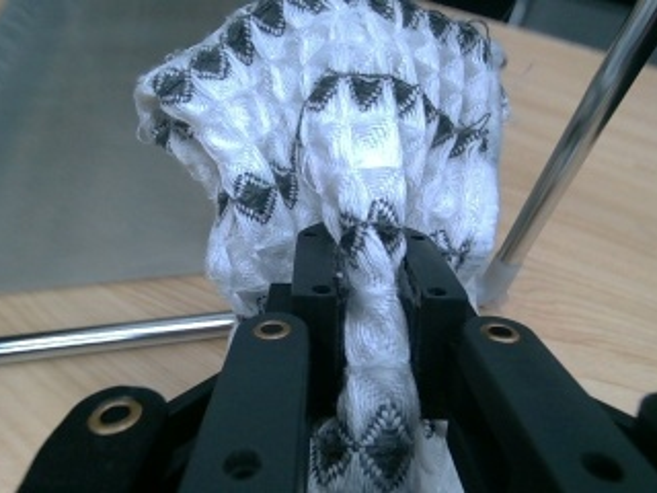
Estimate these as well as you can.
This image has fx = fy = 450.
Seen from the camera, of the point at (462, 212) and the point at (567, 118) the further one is the point at (567, 118).
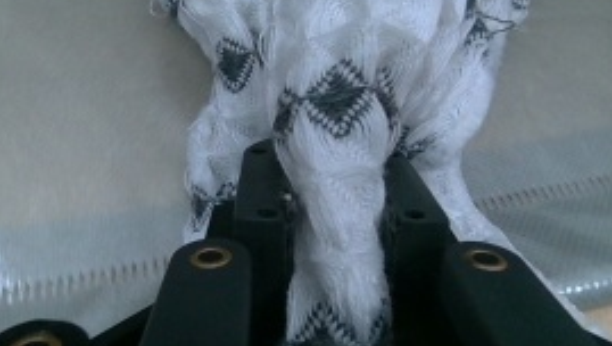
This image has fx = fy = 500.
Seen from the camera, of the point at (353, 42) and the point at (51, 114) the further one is the point at (51, 114).
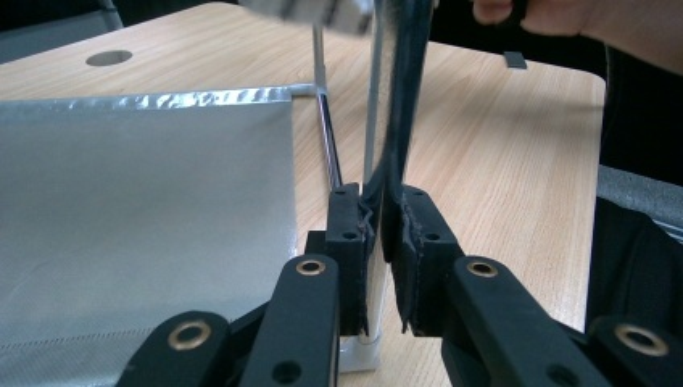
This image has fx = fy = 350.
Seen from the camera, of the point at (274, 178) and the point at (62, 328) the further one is the point at (274, 178).
